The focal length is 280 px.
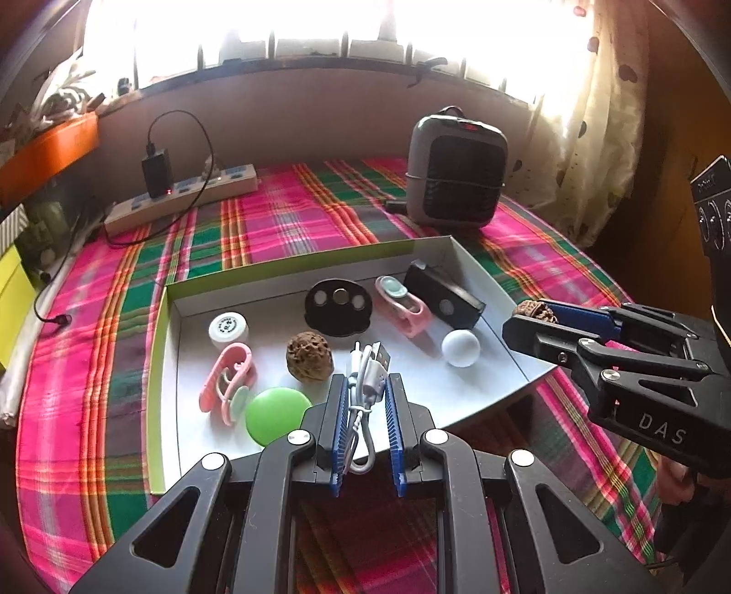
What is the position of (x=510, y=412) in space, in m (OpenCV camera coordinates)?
(0.098, 0.069, 0.164)

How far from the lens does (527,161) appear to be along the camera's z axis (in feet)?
2.08

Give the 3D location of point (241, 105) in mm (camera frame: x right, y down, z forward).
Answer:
(-225, -374, 377)

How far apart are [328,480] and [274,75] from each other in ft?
1.90

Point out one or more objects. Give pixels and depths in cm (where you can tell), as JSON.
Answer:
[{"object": "white USB cable", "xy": [363, 389]}, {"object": "open box", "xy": [320, 261], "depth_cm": 20.9}]

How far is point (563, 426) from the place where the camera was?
15.6 cm

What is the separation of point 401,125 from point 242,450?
0.62 meters

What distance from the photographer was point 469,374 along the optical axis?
7.16 inches

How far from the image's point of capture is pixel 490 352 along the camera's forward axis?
196mm

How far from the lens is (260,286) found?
7.97 inches

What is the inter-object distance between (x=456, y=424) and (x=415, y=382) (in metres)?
0.05

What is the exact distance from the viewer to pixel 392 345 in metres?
0.20

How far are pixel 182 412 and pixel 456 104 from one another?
72.3cm

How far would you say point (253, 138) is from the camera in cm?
42.8

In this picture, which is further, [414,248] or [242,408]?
[414,248]

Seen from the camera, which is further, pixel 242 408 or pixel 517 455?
pixel 242 408

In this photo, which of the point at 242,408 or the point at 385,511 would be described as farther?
the point at 242,408

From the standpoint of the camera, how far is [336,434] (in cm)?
8.2
